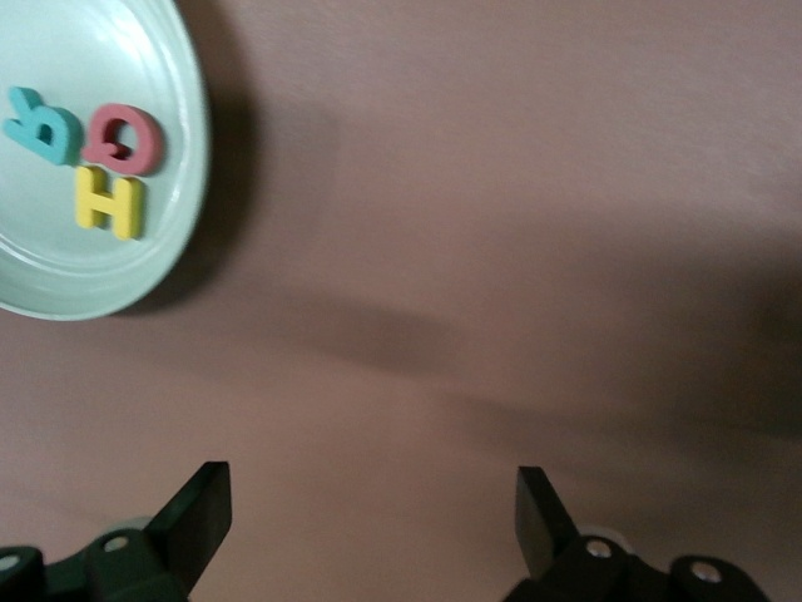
What is the camera-relative position of the pink letter, in mm, with the axes x right, y down, z forward?
Answer: (-143, -74, 229)
